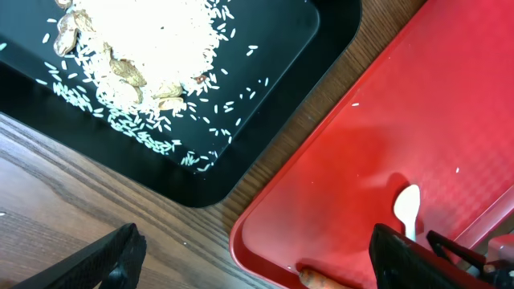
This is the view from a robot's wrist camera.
How much do the fingers need to go left or right to get in line with the spoon at (407, 209)?
Answer: 17.3 centimetres right
How far in front of the tool tip does the pale crumbs at (137, 48) sit along the gripper's axis, ignoring sideways offset?
Answer: approx. 11.0 centimetres
The gripper should point straight at the pale crumbs at (137, 48). How far must it move in each in-plane direction?
Answer: 7.8 centimetres left / 5.4 centimetres up
How far ahead of the fingertips is the spoon at (407, 209), measured along the gripper's pointing direction?
Answer: approx. 16.4 centimetres
